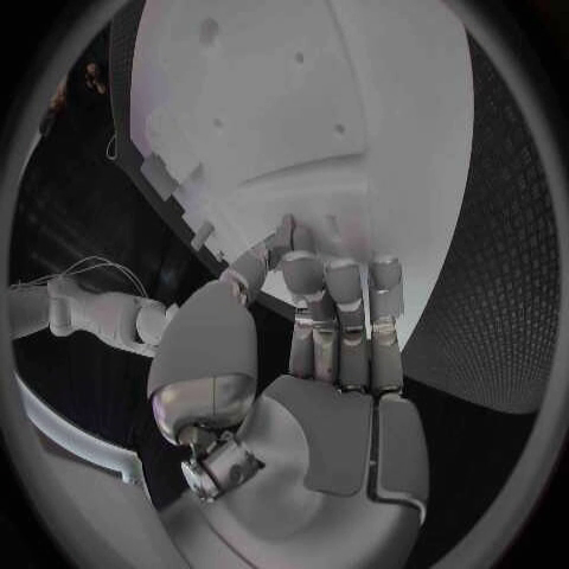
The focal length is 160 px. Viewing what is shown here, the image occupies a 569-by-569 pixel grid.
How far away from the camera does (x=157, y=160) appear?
155 mm

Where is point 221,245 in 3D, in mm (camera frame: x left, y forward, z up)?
(114, 263, 54)

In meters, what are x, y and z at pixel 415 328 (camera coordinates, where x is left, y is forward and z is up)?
(-0.150, 0.153, -0.041)

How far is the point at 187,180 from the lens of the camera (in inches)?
7.09

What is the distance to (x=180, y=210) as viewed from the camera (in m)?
0.301

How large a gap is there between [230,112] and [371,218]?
10.6 cm

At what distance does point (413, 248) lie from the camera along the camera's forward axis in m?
0.088

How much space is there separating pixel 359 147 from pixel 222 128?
9.3cm

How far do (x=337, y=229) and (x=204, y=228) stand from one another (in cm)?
18.6

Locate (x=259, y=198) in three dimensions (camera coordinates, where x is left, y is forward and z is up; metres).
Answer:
(0.025, 0.132, 0.060)

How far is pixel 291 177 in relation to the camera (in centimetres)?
10.5

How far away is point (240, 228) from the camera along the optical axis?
0.643ft

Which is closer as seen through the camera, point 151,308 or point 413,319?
point 413,319

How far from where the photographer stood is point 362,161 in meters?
0.072

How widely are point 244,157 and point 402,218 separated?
11.0cm

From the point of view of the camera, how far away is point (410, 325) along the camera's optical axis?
145mm

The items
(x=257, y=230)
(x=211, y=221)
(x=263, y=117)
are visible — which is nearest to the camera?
(x=263, y=117)

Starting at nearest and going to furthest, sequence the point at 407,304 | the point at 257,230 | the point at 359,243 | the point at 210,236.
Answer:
the point at 359,243, the point at 407,304, the point at 257,230, the point at 210,236

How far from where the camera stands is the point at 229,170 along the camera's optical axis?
4.70 inches

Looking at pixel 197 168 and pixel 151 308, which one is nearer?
pixel 197 168

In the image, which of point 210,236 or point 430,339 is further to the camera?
point 210,236

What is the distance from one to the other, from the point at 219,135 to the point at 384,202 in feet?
0.392

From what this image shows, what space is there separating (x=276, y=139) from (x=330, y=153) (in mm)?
32
